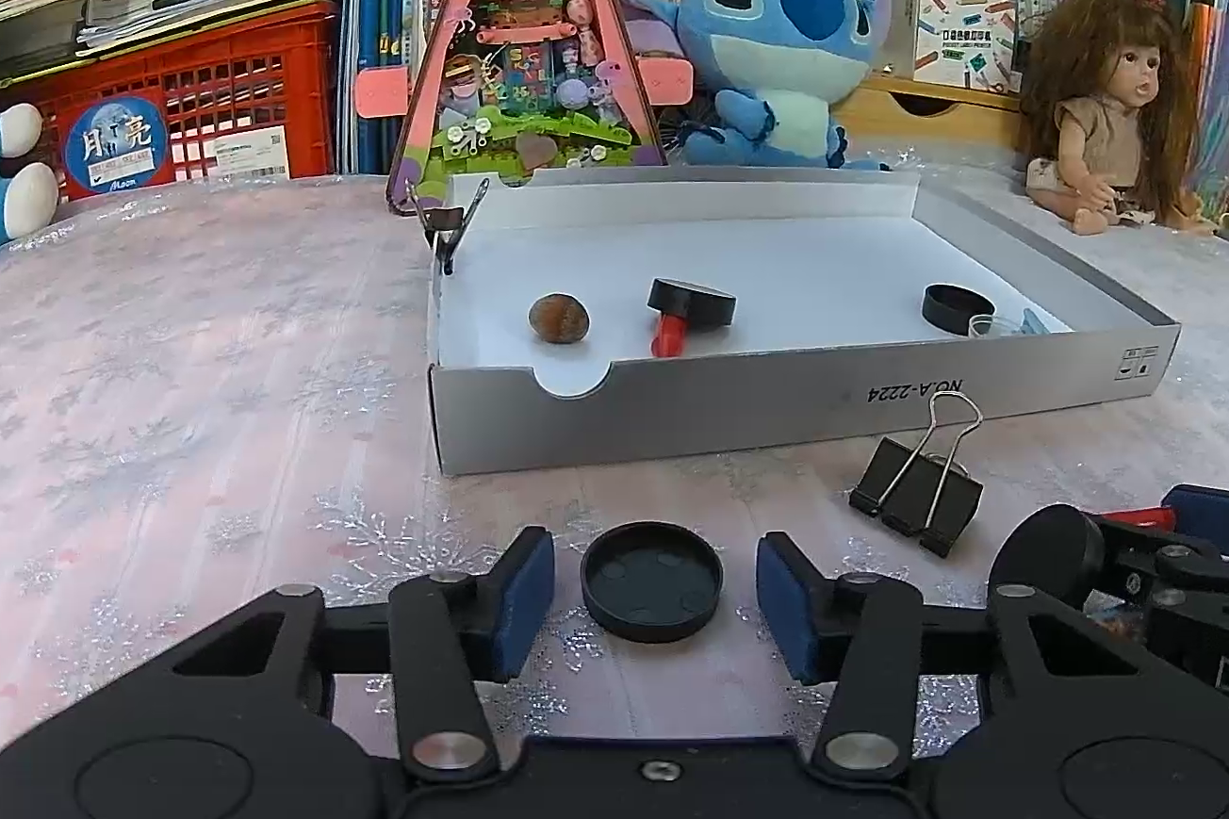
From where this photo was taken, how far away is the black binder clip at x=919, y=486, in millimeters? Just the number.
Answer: 187
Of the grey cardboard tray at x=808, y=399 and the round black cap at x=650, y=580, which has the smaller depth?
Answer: round black cap
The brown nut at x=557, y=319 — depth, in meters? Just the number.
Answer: 0.259
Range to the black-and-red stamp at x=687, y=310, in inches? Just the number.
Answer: 10.5
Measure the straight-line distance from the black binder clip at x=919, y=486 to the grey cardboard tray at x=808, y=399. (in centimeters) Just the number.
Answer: 4.3
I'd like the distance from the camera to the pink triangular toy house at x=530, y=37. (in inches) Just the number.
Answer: 16.0
